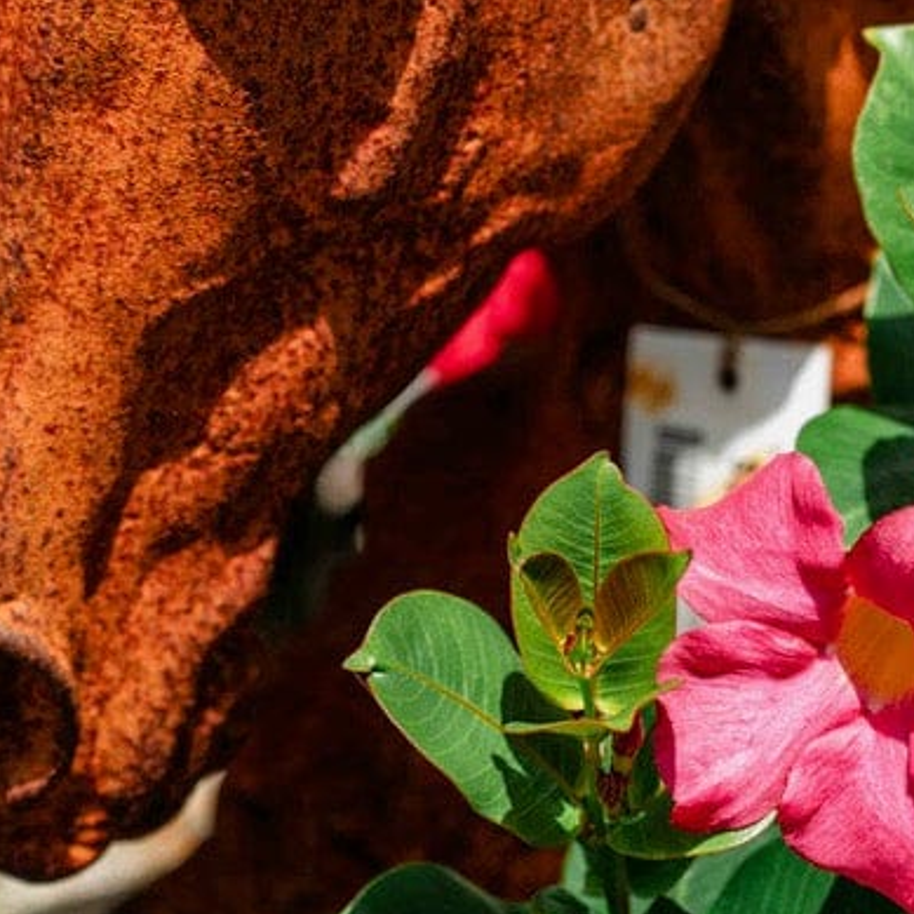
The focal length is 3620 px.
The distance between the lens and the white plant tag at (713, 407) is 0.722 metres.
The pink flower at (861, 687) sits 0.574 metres from the camera.
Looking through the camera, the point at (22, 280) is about 0.595 metres away.
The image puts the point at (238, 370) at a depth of 0.611 metres.
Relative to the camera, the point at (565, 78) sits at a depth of 0.618 metres.
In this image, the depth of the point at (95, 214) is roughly 0.591 metres.
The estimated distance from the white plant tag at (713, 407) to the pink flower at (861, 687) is 0.151 metres.
